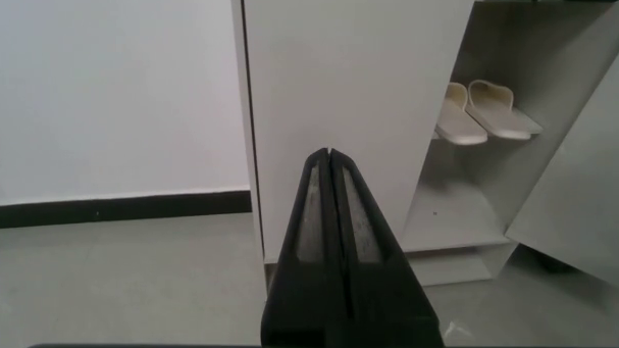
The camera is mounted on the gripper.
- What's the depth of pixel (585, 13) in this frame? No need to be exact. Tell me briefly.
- The camera is 549 millimeters from pixel (585, 13).
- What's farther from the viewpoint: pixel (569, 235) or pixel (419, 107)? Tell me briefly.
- Pixel (569, 235) sits farther back.
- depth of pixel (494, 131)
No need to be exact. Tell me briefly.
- It's roughly 597 millimeters from the lens.
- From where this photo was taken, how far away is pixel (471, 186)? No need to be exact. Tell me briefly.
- Its depth is about 866 millimeters.
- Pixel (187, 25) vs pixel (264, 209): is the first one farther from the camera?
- yes
